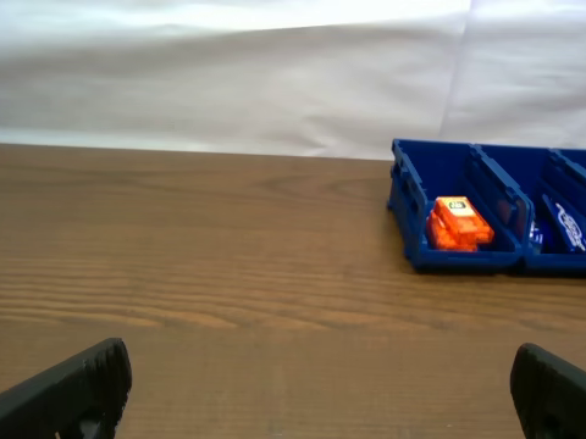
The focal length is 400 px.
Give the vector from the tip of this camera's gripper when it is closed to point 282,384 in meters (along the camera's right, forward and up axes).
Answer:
(-0.012, 0.182, -0.080)

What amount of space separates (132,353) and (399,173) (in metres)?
0.312

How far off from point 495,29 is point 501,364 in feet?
1.383

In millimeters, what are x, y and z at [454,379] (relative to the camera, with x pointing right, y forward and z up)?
(119, 283, -118)

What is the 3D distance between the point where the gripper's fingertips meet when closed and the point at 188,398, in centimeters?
20.6

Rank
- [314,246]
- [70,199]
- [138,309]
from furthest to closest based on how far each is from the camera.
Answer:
[70,199] → [314,246] → [138,309]

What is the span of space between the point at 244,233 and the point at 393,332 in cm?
19.2

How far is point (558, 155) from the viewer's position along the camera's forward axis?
43.4 cm

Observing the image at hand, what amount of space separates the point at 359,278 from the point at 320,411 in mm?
141

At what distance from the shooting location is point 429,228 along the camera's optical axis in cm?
39.4

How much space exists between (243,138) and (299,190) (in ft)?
0.439

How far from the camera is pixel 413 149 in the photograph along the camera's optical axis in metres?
0.456

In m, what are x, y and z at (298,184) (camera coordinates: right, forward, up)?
(0.008, 0.529, 0.046)

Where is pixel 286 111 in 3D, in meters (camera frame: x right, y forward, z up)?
(-0.009, 0.560, 0.153)

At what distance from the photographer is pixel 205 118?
0.570 metres

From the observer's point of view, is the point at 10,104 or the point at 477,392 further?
the point at 10,104

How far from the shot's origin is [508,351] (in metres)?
0.304

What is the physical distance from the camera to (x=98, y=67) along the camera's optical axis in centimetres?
54.2

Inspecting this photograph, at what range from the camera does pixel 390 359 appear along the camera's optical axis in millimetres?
298

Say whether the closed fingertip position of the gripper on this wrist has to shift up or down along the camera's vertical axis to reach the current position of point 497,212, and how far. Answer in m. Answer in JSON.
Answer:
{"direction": "up", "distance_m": 0.043}

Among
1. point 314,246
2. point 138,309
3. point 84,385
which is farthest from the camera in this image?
point 314,246

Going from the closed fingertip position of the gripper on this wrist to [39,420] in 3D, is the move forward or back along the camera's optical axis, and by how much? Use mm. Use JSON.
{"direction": "back", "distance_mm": 22}

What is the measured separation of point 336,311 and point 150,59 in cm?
41.6

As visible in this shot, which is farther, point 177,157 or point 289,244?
point 177,157

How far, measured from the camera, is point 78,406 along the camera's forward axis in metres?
0.085

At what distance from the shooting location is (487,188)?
0.406 m

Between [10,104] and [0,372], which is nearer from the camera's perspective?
[0,372]
